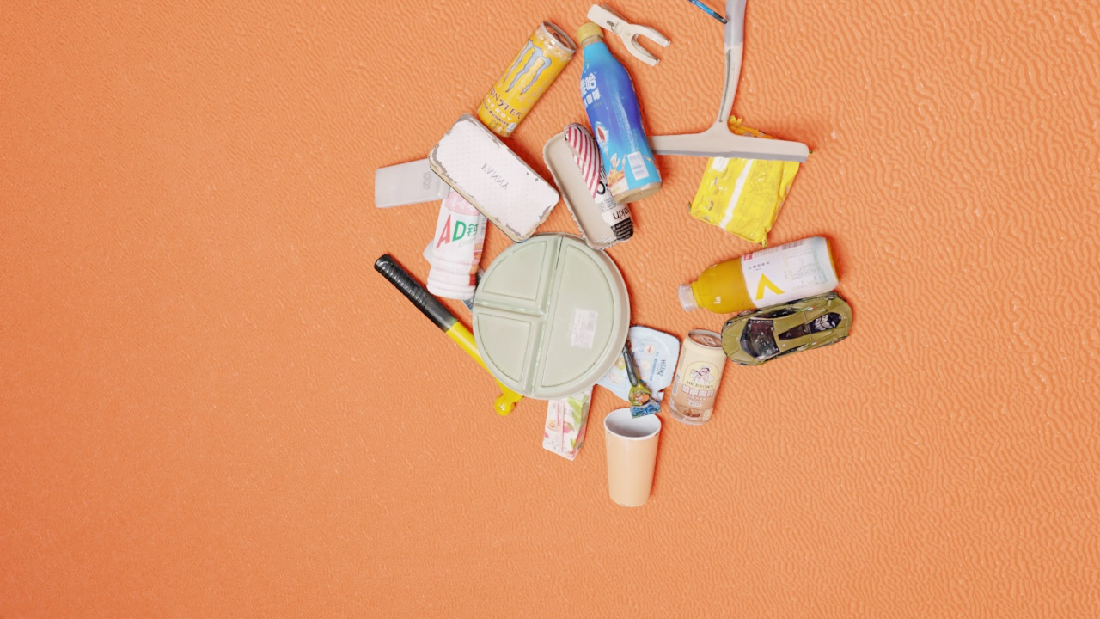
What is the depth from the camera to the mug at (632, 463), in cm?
110.6
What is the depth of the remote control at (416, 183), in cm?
110.4
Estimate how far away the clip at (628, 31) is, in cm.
94.1
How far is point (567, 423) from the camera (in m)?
1.099
